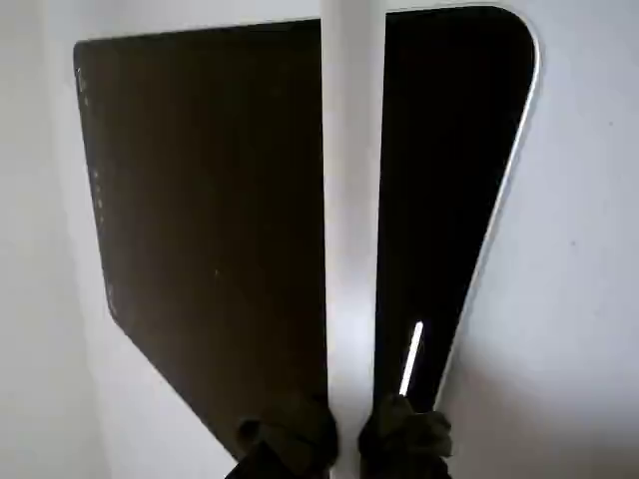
Prompt: Give the depth of pixel column 52, row 457 relative to the camera. Measure in centimeters. A rough figure will do. Answer in JSON.
Response: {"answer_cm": 41}

Prompt: Quick check: how far is pixel column 52, row 457 from pixel column 30, row 383 in centimeters? A rough figure will do. Answer in JSON.
Response: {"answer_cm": 11}

Prompt: In this picture, how far from the camera is pixel column 30, row 383 in centimeters? A rough figure will do. Answer in JSON.
Response: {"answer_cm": 38}

Prompt: pixel column 32, row 442 further than 90 cm from cam
Answer in JSON.
Response: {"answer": false}

